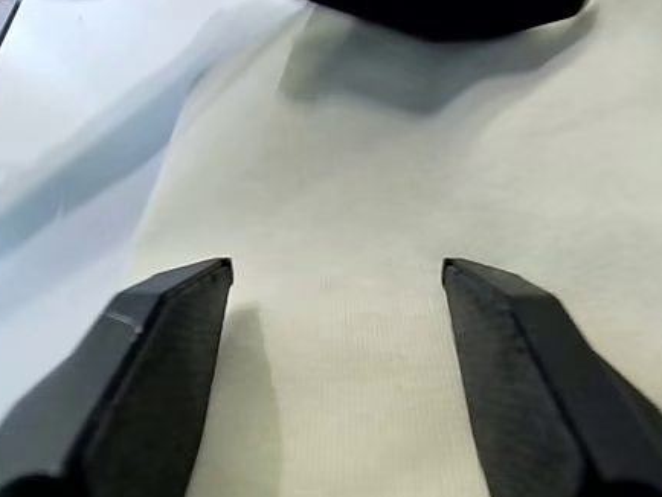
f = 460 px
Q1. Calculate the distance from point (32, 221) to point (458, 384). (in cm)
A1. About 24.6 cm.

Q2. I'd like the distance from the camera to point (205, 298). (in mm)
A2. About 86 mm.

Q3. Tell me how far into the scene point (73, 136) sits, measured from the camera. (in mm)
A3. About 282 mm.

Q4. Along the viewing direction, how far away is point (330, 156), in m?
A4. About 0.145 m.

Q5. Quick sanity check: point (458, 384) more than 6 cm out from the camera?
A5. Yes.

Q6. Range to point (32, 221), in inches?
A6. About 9.8 in.

